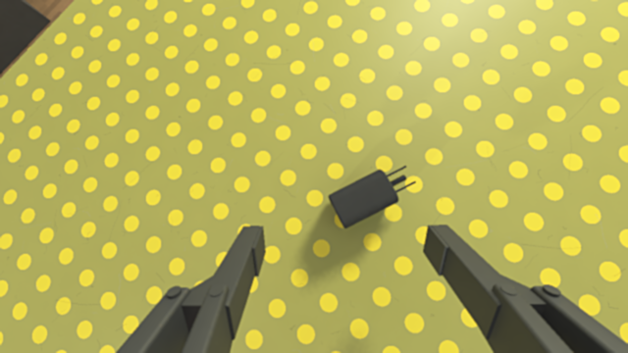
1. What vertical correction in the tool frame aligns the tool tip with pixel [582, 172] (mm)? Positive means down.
-18
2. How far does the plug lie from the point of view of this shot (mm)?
158
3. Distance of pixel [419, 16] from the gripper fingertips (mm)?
214
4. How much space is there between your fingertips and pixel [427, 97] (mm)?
147
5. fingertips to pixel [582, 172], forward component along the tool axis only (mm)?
60
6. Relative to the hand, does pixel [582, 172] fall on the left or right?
right
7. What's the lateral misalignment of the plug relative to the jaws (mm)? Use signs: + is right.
+18
